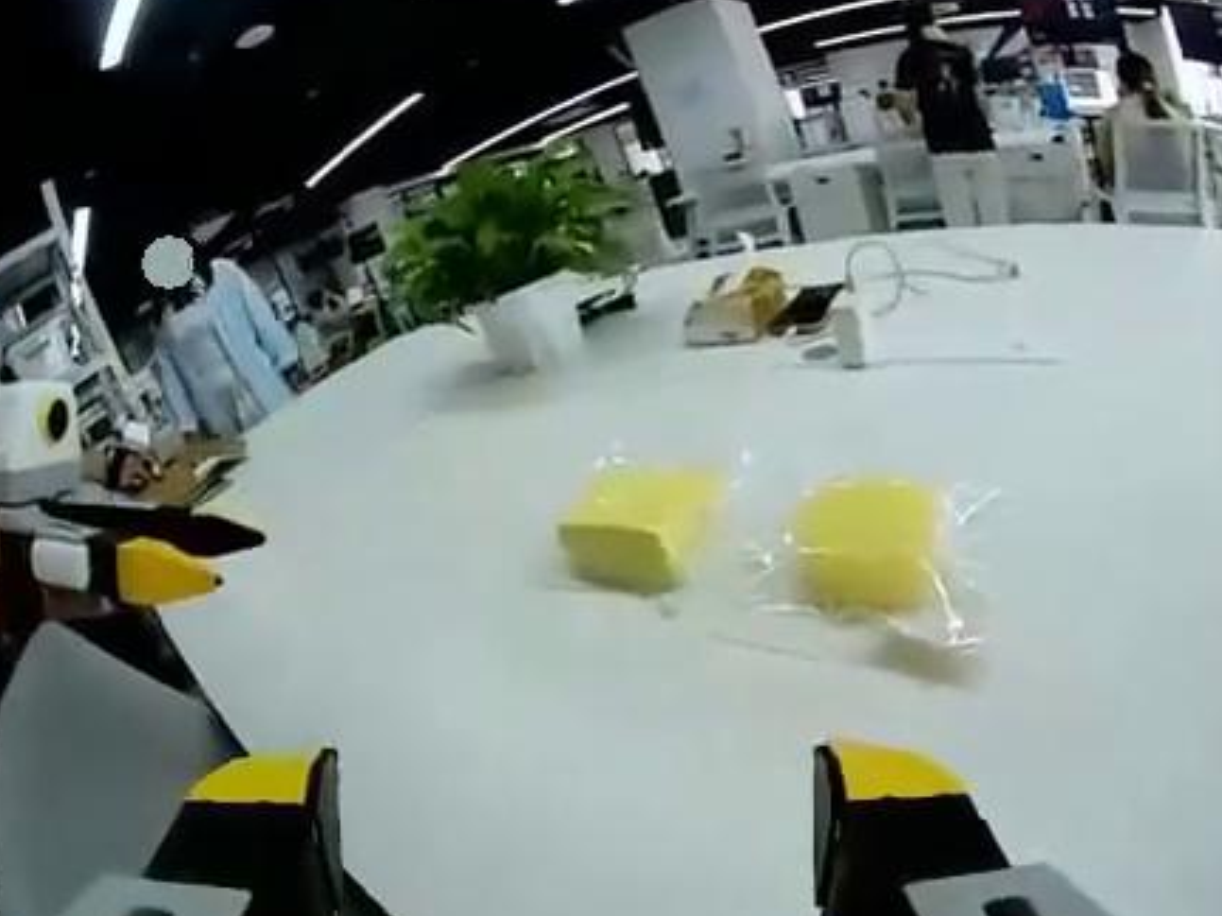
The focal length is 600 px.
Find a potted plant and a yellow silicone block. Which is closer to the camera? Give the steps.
Potted plant: pixel (517, 225), depth ≈ 78.1 cm
Yellow silicone block: pixel (636, 528), depth ≈ 35.8 cm
Depths: 35.8 < 78.1
Closer: yellow silicone block
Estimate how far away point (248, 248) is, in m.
4.872
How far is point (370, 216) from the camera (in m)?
5.274
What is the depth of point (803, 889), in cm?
17.6
